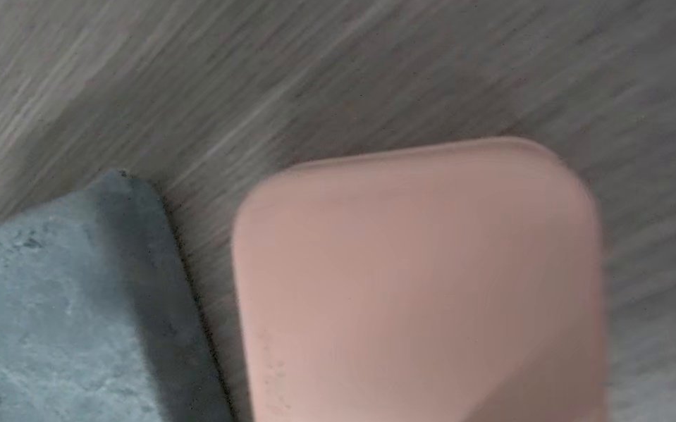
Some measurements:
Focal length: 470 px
(1) In terms of distance to the camera, which is greater: point (519, 364) or point (322, 58)?
(a) point (322, 58) (b) point (519, 364)
Solution: (a) point (322, 58)
(2) how far away is point (194, 175) from the camera in this shot
(a) 0.511 meters (b) 0.133 meters (c) 0.261 meters (d) 0.068 meters
Solution: (b) 0.133 meters
(3) Need depth of point (674, 210) from the camera.
(a) 0.054 meters (b) 0.026 meters (c) 0.113 meters
Solution: (c) 0.113 meters
(4) Find the depth of point (15, 231).
(a) 0.113 meters (b) 0.067 meters
Solution: (a) 0.113 meters
